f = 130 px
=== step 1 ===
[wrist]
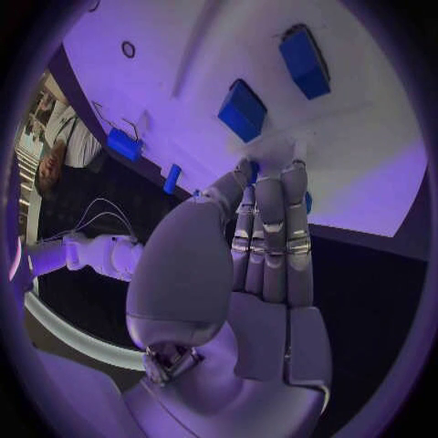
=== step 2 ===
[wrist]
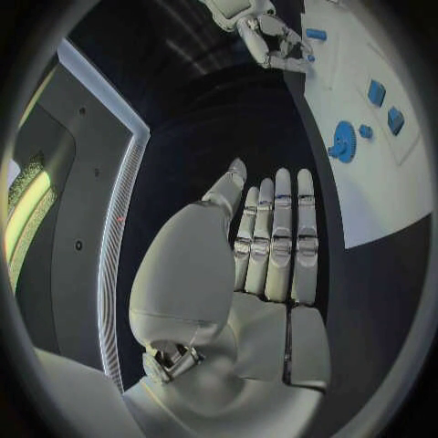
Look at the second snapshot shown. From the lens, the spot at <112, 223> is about 988 mm away.
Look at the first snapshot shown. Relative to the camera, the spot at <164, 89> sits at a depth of 70 mm.
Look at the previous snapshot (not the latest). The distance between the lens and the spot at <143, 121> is 109 mm.
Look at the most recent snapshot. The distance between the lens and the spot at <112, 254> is 932 mm.
